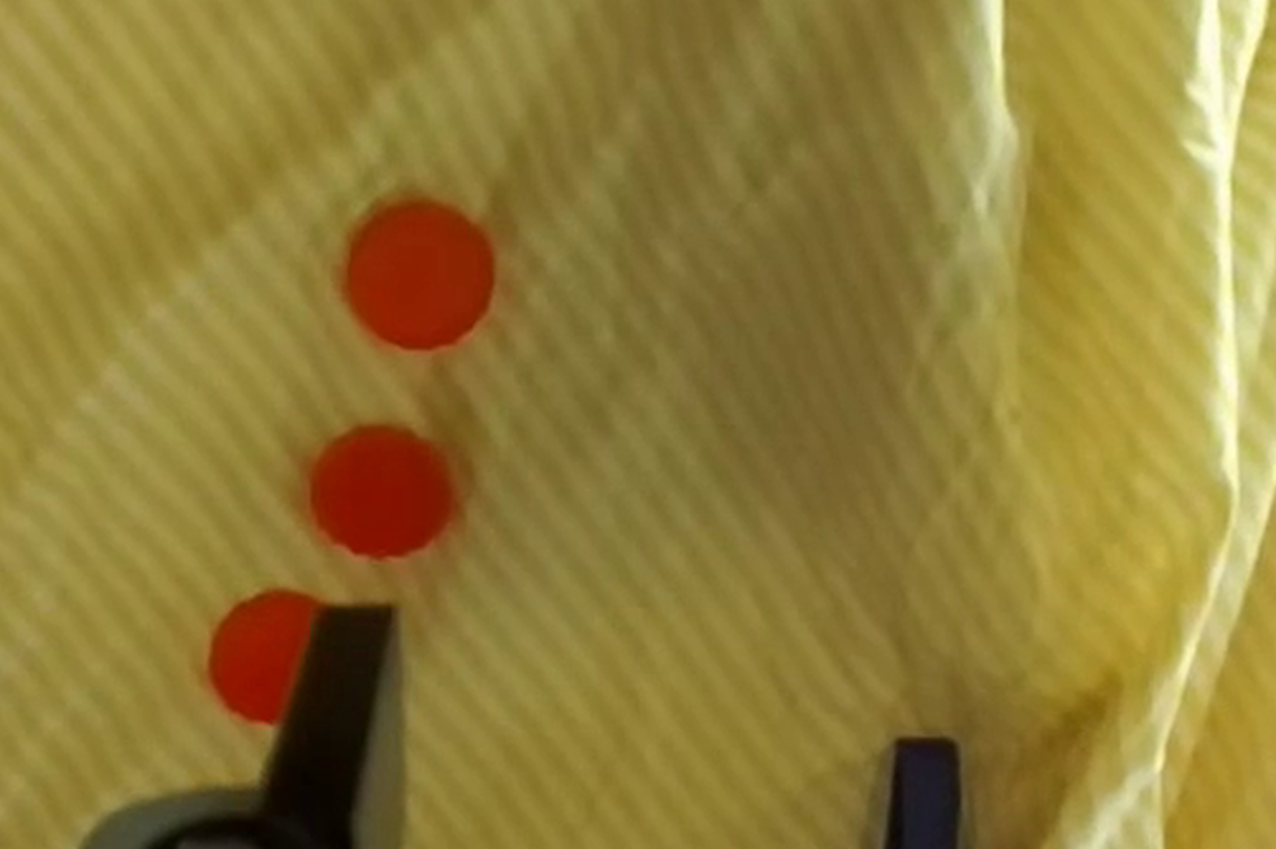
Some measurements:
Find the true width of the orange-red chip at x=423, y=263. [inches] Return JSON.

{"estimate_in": 1.3}

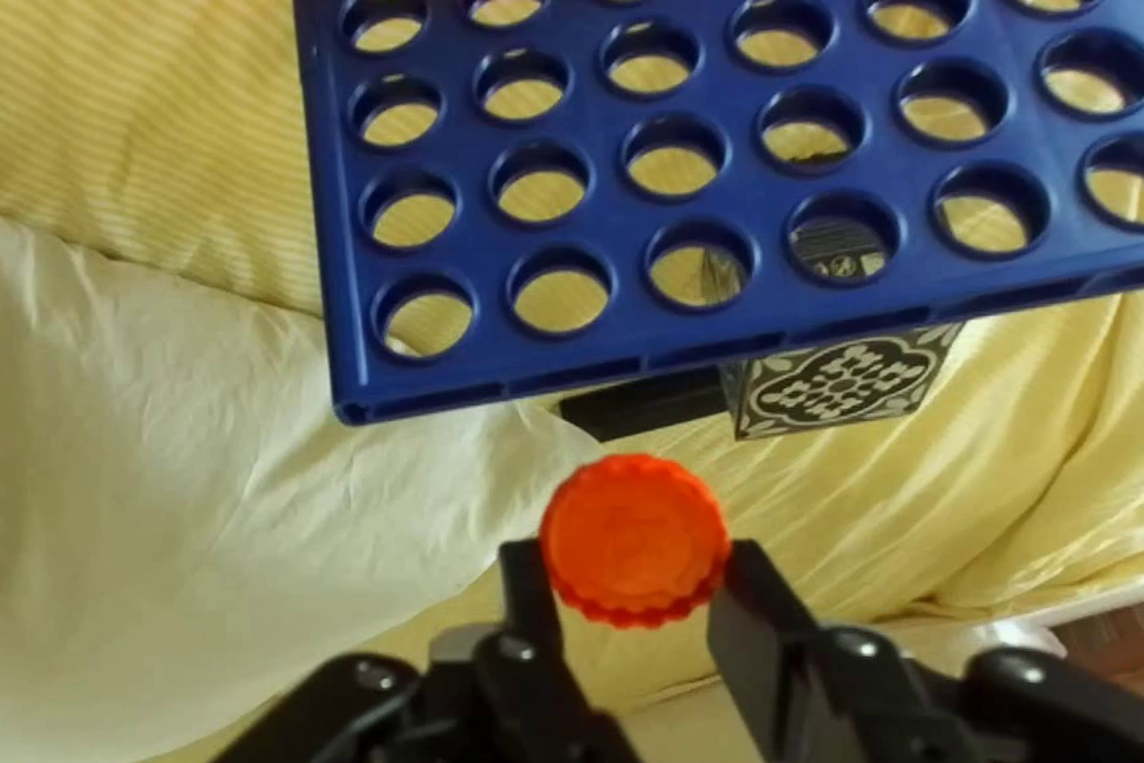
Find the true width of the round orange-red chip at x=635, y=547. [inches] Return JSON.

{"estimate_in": 1.2}

